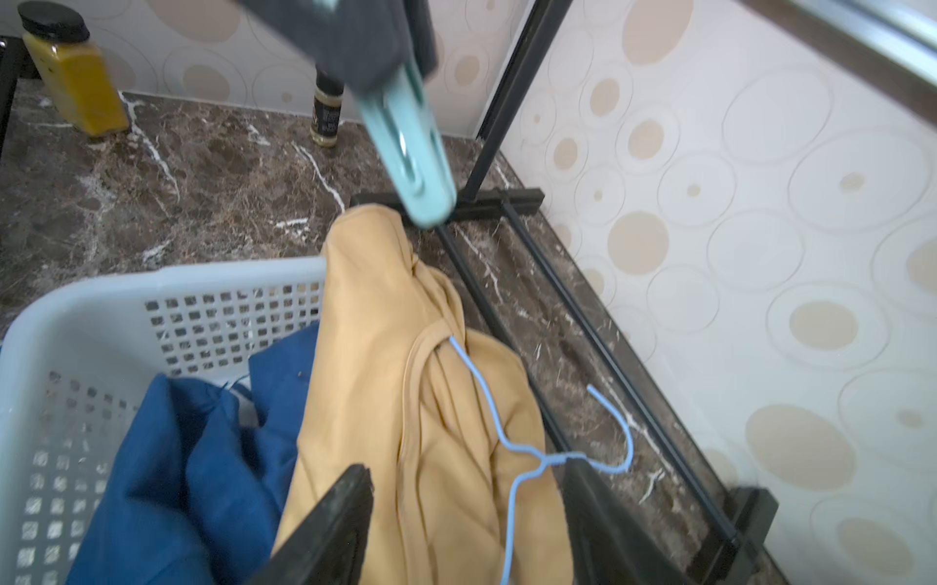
**Would the teal clothespin at pixel column 395, row 108 remain out ahead of the end effector after it moves 4 centimeters forward? (yes/no)**
no

**Before approaching the teal clothespin at pixel column 395, row 108, how far must I move horizontally and vertically to be lined up?**
left: 1.9 centimeters and up: 8.9 centimeters

